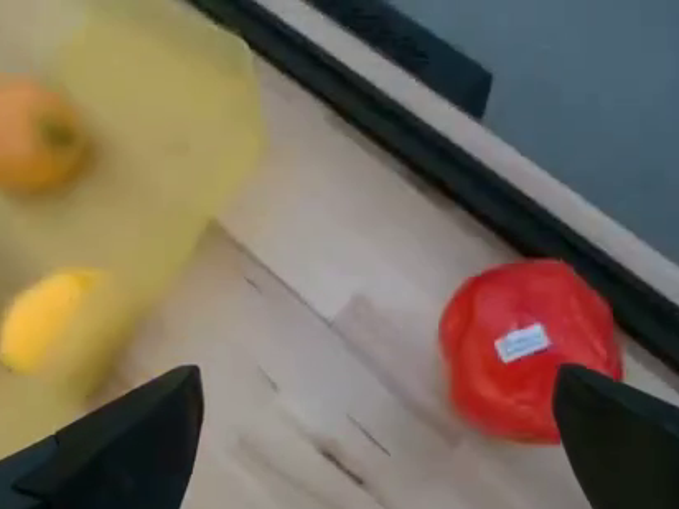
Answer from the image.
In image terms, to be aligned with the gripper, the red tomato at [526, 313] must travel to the left.
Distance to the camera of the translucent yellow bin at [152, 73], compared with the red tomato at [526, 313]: farther.
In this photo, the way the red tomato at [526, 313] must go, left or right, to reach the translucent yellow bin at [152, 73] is left.
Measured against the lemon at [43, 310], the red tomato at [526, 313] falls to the right in the image.
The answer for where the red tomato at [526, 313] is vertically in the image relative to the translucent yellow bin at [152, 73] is down.
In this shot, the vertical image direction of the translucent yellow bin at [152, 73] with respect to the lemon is up.
